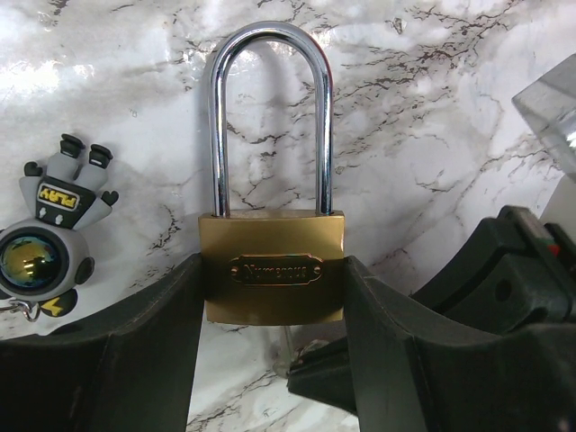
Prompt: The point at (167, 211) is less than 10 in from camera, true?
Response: yes

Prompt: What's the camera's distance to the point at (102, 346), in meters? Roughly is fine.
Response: 0.06 m, roughly.

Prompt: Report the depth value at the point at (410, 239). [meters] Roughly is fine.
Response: Depth: 0.20 m.

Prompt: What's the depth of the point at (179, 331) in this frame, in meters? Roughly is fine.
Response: 0.10 m from the camera.

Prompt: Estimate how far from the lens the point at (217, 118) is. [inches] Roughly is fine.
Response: The point at (217, 118) sits about 5 in away.

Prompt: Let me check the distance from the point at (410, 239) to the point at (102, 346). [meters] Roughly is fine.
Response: They're about 0.17 m apart.

